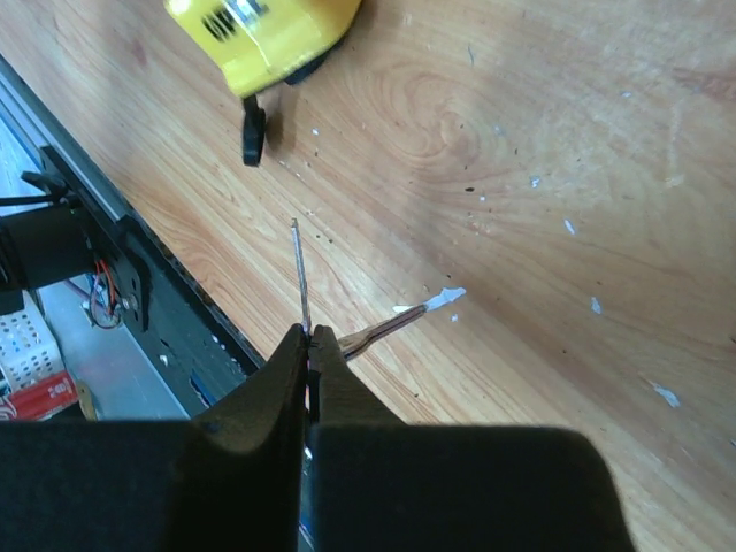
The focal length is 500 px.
| distance from camera to the spot at pixel column 431, row 166 (inches) | 6 |
| the spot at pixel column 235, row 407 distance to camera (inches) | 3 |
| measured depth of the spot at pixel column 643, row 206 (inches) | 4 |
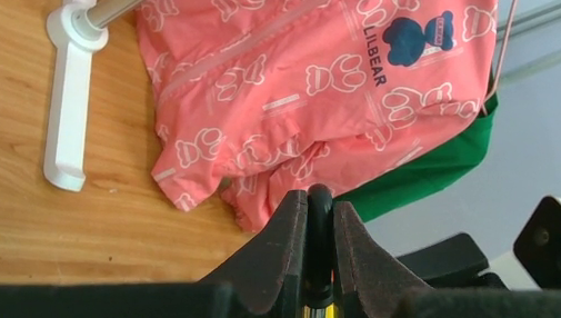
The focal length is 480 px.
| distance from camera to the spot at pixel column 427, row 121 (inches) | 19 |
| the spot at pixel column 56, row 266 distance to camera (inches) | 18 |
| measured depth of the spot at pixel column 119, row 152 (inches) | 22 |
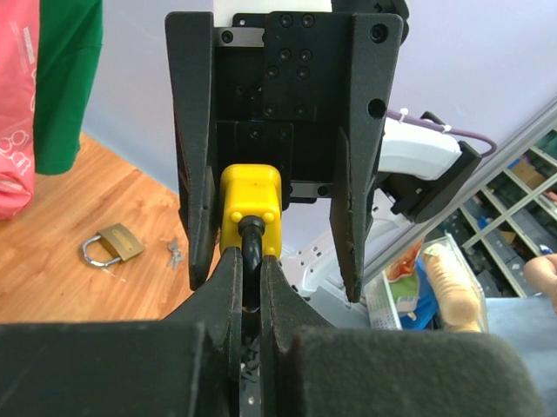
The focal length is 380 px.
| distance from camera to the spot at pixel column 230, row 155 (inches) | 8 |
| the spot at pixel column 173, row 272 distance to camera (inches) | 26 |
| measured depth of the spot at pixel column 220, row 322 (inches) | 3 |
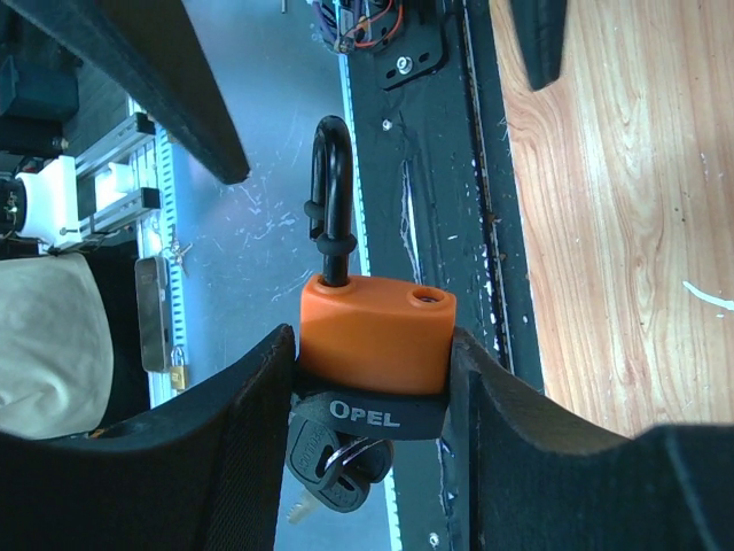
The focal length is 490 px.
| distance from camera to the spot at pixel column 297, row 136 (inches) | 20 |
| the spot at pixel column 640, row 148 distance to camera (inches) | 12 |
| measured depth of the spot at pixel column 381, row 150 (inches) | 17 |
